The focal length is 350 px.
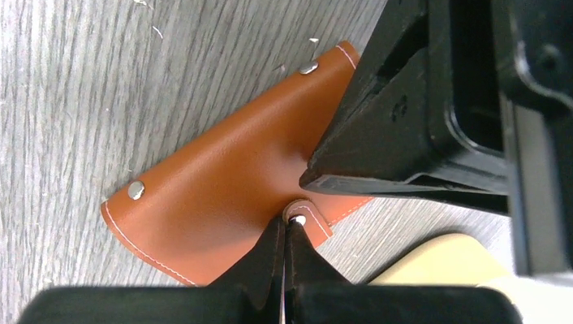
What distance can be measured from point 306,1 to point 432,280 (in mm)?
181

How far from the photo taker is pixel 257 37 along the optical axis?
0.111 m

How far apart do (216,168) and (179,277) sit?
54 mm

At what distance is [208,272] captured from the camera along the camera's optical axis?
150 millimetres

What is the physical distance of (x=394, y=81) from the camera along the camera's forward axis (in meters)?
0.068

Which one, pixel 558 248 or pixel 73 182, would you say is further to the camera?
pixel 73 182

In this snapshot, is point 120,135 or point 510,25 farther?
point 120,135

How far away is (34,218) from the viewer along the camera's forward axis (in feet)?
0.407

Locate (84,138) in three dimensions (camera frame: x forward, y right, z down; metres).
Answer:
(0.112, -0.065, -0.007)

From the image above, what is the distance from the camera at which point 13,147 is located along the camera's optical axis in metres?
0.106

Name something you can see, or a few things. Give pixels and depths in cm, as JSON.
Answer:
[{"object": "brown card holder", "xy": [217, 200], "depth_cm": 13.2}]

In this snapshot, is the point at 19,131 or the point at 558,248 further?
the point at 19,131

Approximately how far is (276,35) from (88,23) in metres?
0.053

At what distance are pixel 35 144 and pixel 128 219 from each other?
0.121ft

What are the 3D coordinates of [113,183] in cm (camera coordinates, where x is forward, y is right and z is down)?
(12.6, -6.2, 0.8)

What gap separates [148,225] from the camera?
0.415ft

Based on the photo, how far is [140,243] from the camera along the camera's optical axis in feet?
0.424

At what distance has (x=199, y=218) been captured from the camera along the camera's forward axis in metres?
0.133
